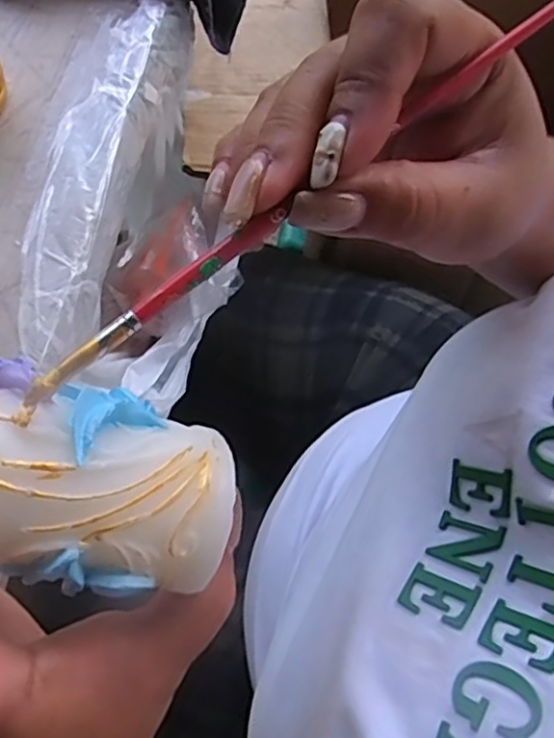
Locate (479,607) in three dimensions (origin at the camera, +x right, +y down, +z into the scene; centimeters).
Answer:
(6.2, 7.4, 22.2)

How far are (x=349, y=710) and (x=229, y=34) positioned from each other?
1.438ft

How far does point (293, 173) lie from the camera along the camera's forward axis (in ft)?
0.501

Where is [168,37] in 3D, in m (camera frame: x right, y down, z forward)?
(-0.076, -0.234, 0.426)

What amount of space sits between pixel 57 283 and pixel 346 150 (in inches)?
9.39

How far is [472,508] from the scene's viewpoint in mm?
244

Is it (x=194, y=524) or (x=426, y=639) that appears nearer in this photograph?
(x=194, y=524)

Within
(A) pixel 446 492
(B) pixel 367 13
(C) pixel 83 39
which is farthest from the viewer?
(C) pixel 83 39

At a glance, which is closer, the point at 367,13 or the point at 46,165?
the point at 367,13

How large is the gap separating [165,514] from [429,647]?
10.1 centimetres

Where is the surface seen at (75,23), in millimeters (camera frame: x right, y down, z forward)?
(-136, -233, 401)

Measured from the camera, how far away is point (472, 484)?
0.804 ft

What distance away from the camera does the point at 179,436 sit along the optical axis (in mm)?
182

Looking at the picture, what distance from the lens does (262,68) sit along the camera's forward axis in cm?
54.1

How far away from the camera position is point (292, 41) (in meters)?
0.555

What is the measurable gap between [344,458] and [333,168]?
0.853ft

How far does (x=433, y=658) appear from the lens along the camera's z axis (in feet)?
0.705

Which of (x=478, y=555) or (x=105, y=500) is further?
(x=478, y=555)

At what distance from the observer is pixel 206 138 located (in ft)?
1.672

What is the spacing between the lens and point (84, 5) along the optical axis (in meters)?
0.406

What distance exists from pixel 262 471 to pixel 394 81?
38.9cm

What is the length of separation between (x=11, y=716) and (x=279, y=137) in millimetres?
155

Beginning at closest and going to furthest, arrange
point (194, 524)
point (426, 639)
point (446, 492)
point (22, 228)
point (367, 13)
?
point (367, 13), point (194, 524), point (426, 639), point (446, 492), point (22, 228)
